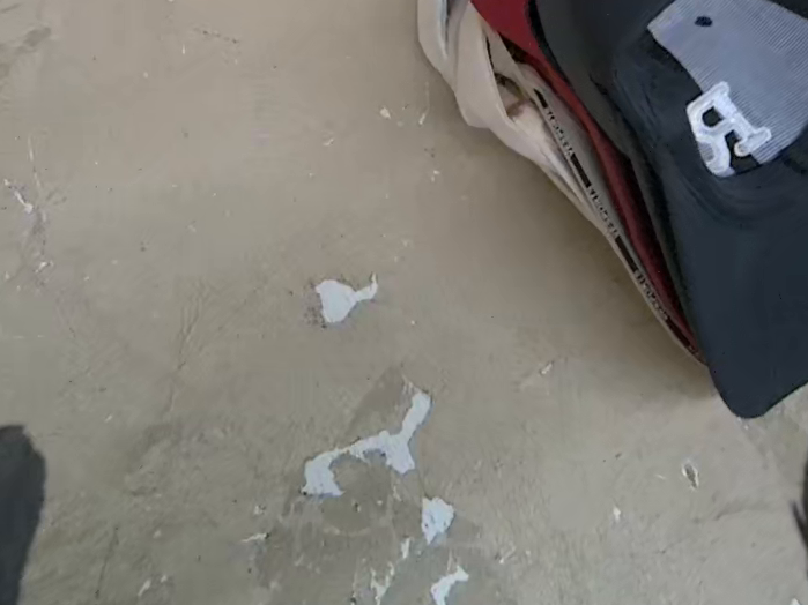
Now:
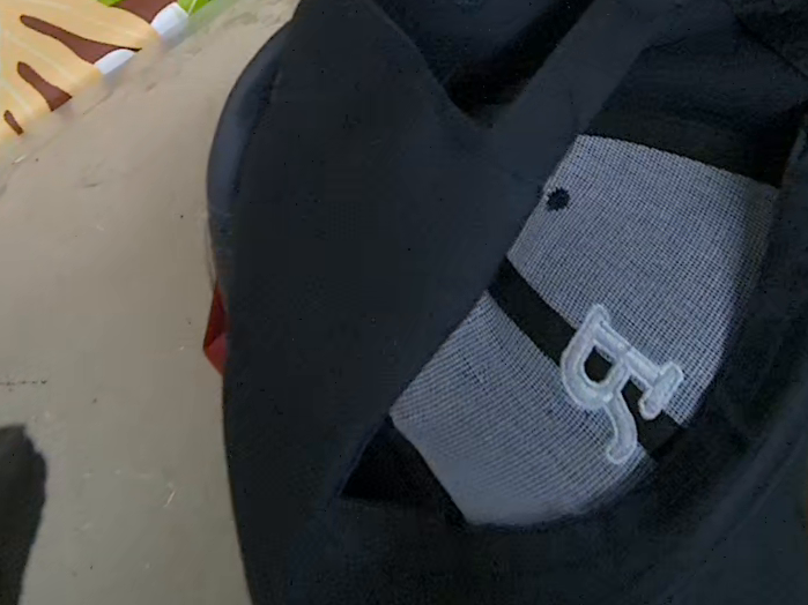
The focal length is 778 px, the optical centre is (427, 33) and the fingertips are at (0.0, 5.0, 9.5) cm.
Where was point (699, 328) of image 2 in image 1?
[788, 116]
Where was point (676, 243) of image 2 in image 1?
[783, 68]
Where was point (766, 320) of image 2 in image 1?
out of view
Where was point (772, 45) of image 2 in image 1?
out of view
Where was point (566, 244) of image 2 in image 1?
[706, 46]
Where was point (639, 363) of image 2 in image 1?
[741, 123]
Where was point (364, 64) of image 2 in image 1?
out of view
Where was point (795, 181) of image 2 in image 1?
out of view
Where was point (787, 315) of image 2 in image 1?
out of view
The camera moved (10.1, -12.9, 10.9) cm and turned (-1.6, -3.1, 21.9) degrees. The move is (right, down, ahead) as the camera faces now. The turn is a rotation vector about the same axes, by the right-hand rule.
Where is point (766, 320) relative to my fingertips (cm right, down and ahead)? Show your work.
In image 1: out of view, so can't triangulate
Depth by eye ≈ 23.5 cm
Right of the camera ≈ 10.3 cm
Down from the camera ≈ 8.1 cm
From the fingertips = (right, down, depth) - fingertips = (10.3, 8.1, 23.5) - (0.0, 5.0, 9.5) = (10.3, 3.1, 14.0) cm
Would the fingertips close on that exact spot? no
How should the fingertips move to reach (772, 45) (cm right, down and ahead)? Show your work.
In image 1: out of view, so can't triangulate
Depth by eye ≈ 23.6 cm
Right of the camera = (x - centre x) * depth / focal length = (772 - 427) * 23.6 / 778 = 10.5 cm
Down from the camera = (y - centre y) * depth / focal length = (45 - 33) * 23.6 / 778 = 0.4 cm
From the fingertips = (right, down, depth) - fingertips = (10.5, 0.4, 23.6) - (0.0, 5.0, 9.5) = (10.5, -4.6, 14.1) cm
Would the fingertips close on that exact spot? no
